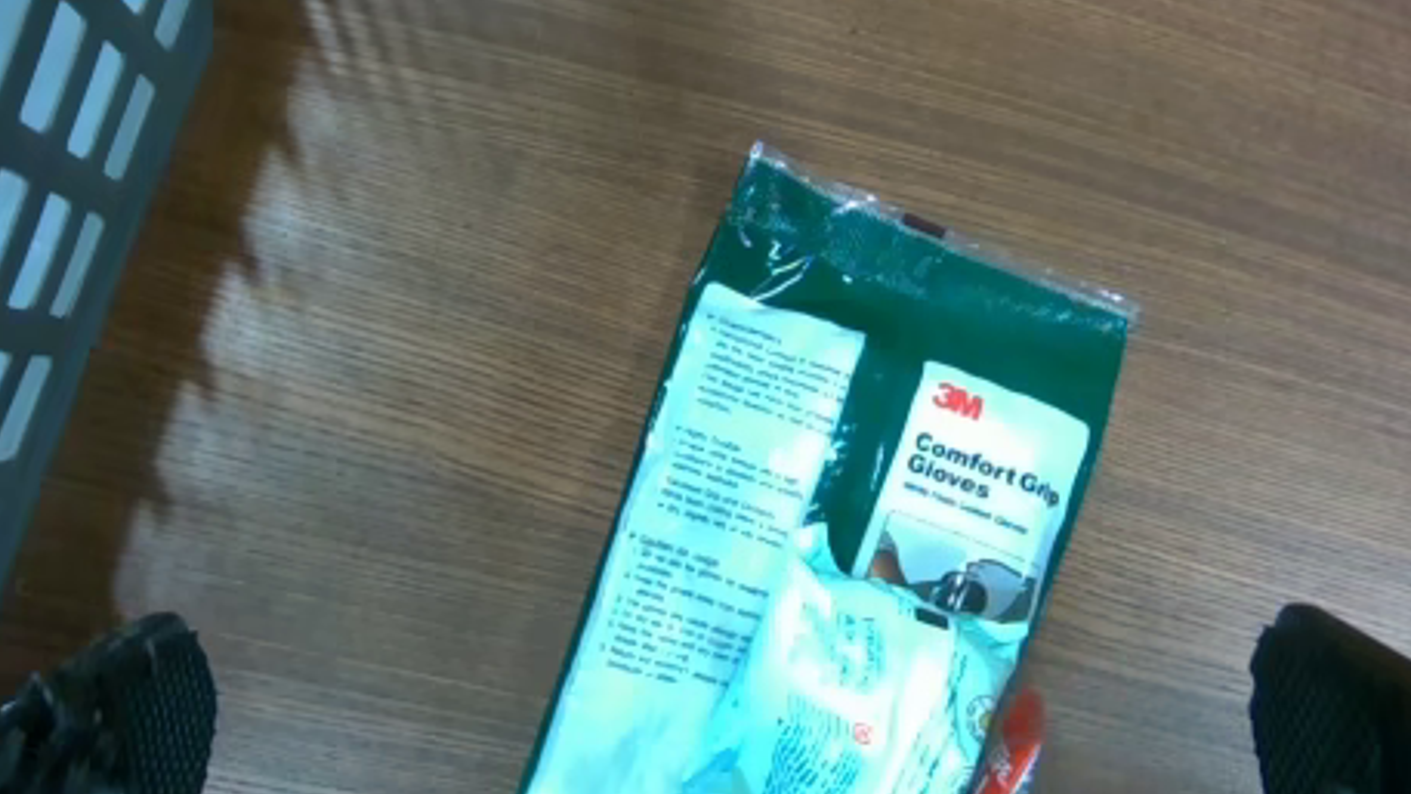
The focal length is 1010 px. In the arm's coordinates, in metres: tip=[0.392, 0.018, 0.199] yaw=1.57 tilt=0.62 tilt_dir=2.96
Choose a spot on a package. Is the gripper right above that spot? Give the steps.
Package: at (878, 409)
Going straight down, the gripper lands at: (645, 531)
Error right in the picture: about 0.068 m
Error up in the picture: about 0.036 m
Picture right, in the arm's axes = (cos(yaw), sin(yaw)) = (cos(1.57), sin(1.57)) = (0.001, 1.000)
Picture up, in the arm's axes = (-sin(yaw), cos(yaw)) = (-1.000, 0.001)
Move = error right * picture right + error up * picture up = 0.068 * (0.001, 1.000) + 0.036 * (-1.000, 0.001) = (-0.036, 0.068) m
New position = tip + move = (0.392, 0.018) + (-0.036, 0.068) = (0.356, 0.086) m
Distance to move = sqrt((-0.036)^2 + 0.068^2) = 0.077 m
Lined up (within 0.02 m)? 0.077 >= 0.02, so no
